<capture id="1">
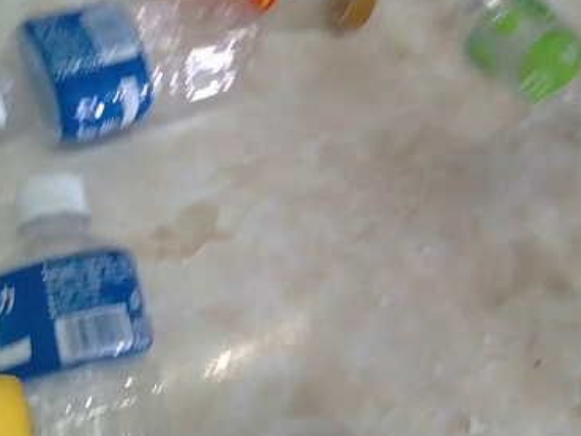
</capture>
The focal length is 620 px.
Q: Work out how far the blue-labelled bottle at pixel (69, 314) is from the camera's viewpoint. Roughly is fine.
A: 262 mm
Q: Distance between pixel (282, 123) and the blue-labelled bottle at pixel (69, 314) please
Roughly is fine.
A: 191 mm
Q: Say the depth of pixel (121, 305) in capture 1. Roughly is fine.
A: 275 mm
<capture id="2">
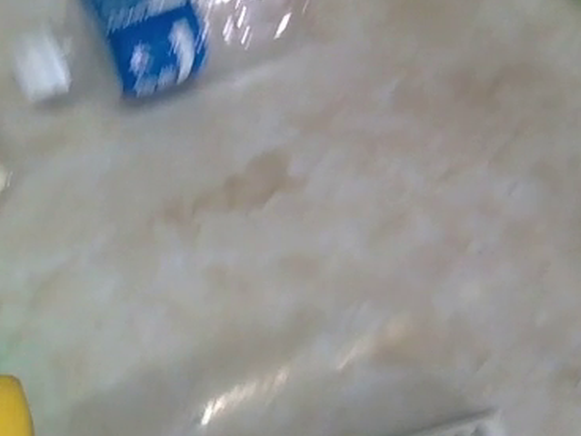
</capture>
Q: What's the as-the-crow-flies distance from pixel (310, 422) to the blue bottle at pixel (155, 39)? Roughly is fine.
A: 201 mm
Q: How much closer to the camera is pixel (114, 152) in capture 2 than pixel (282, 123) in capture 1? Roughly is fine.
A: 65 mm
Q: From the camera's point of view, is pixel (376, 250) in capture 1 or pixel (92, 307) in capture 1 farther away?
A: pixel (376, 250) in capture 1
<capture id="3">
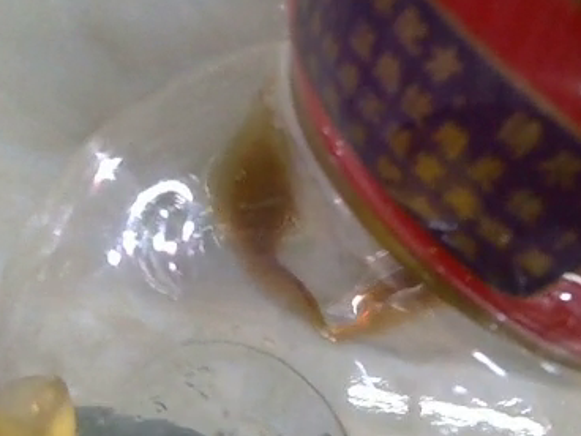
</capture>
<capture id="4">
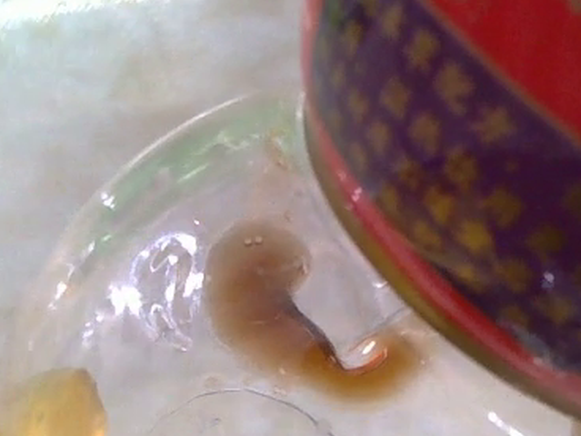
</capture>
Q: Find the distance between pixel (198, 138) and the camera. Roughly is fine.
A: 160 mm
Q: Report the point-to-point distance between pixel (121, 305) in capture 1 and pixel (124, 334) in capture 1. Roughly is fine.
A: 12 mm
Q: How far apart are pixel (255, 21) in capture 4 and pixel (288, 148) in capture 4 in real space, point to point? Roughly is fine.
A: 32 mm
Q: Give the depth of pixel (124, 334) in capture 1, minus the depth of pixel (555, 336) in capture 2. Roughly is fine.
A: -79 mm
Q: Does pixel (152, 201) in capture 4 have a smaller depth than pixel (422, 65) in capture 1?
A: yes
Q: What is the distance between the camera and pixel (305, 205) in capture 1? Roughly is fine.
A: 389 mm
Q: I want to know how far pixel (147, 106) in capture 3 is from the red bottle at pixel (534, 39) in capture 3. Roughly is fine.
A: 65 mm
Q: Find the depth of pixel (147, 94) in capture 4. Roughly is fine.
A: 155 mm
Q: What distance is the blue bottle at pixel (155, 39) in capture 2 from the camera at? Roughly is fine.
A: 298 mm
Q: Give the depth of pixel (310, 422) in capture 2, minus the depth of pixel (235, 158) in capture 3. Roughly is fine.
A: 211 mm
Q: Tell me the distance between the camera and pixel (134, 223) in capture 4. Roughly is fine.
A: 165 mm
